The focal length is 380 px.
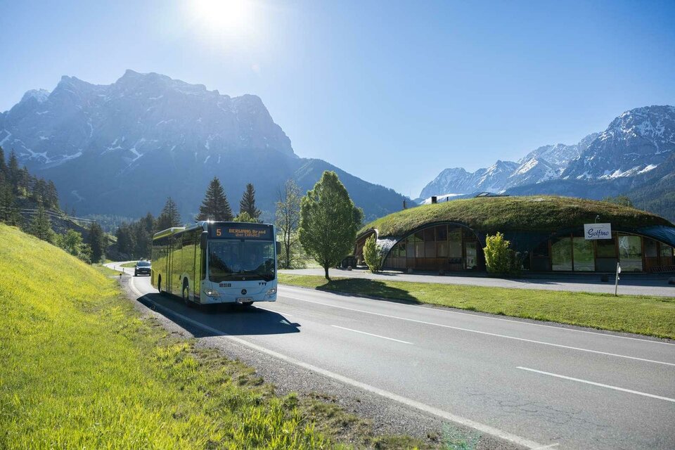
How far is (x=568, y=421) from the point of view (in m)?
4.85

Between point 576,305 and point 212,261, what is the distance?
14.5 m

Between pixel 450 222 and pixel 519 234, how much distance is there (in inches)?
279

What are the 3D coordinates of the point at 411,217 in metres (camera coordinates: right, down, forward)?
(8.80, -0.88, 44.81)

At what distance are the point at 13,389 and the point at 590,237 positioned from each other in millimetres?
30203

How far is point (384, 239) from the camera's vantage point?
4547 cm

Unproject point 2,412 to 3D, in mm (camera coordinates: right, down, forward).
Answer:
(-3834, 2144, 4324)

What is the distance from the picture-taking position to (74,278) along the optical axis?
21281mm

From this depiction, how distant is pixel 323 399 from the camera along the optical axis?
554 centimetres

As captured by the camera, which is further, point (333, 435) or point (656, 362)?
point (656, 362)

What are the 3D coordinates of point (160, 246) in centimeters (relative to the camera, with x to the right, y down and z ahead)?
(-1008, 122, 2153)

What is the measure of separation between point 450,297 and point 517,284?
8.76 metres

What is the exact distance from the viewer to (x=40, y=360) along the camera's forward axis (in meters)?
6.56

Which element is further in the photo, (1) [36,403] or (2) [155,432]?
(1) [36,403]

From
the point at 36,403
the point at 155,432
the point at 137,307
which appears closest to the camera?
the point at 155,432

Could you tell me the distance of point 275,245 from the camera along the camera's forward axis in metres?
15.5

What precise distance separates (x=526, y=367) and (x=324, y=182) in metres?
23.2

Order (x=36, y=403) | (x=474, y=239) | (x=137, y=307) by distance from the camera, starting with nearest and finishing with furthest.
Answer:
1. (x=36, y=403)
2. (x=137, y=307)
3. (x=474, y=239)

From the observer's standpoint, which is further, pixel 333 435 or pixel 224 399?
pixel 224 399

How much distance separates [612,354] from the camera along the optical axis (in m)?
8.55

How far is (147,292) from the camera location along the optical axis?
2367cm

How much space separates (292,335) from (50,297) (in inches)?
371

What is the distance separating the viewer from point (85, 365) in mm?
6293
